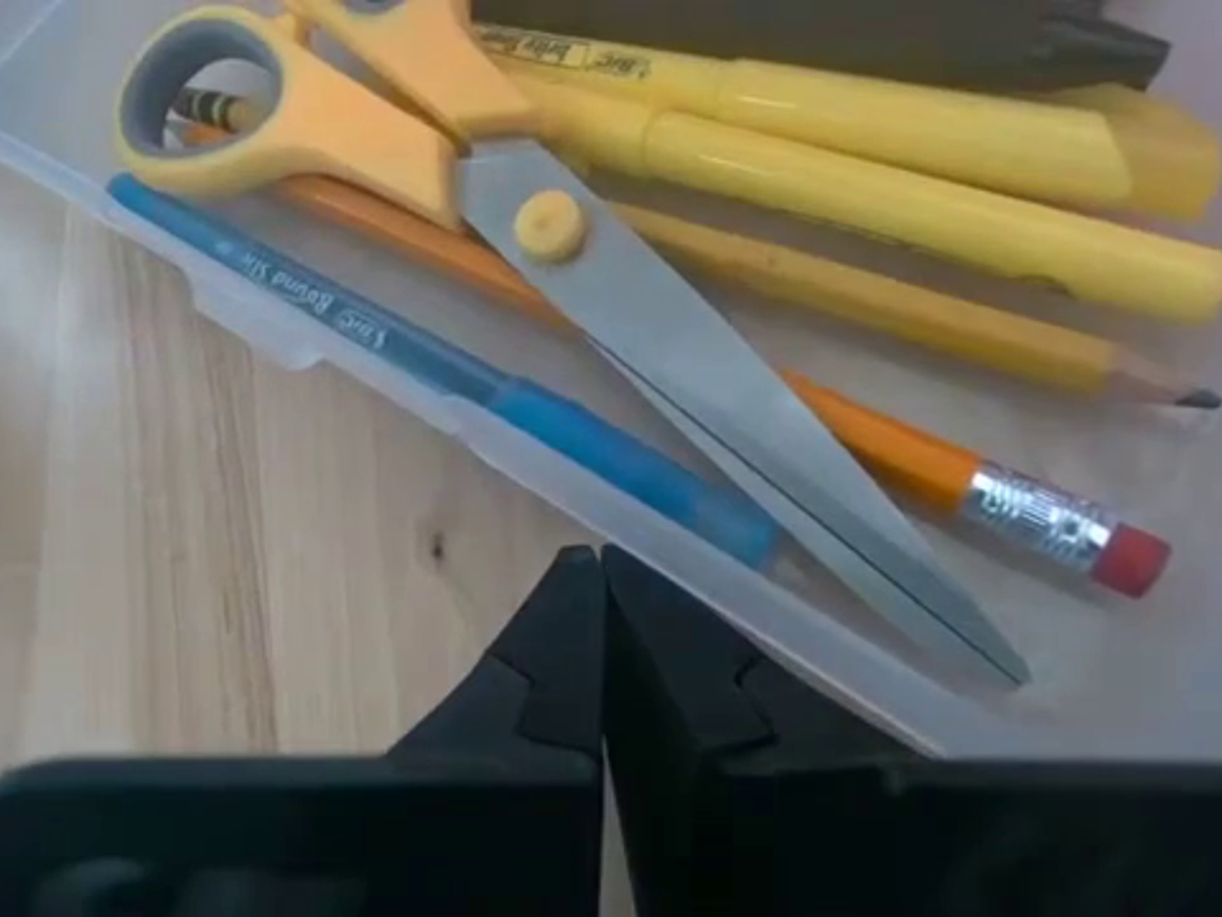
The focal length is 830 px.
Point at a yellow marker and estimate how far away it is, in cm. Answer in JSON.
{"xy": [1075, 154], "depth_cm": 10.1}
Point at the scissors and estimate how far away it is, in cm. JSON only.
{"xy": [464, 169], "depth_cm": 12.7}
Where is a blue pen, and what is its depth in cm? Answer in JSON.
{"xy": [714, 510], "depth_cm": 10.9}
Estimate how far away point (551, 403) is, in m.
0.121
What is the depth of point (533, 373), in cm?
13.3
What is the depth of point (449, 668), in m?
0.115
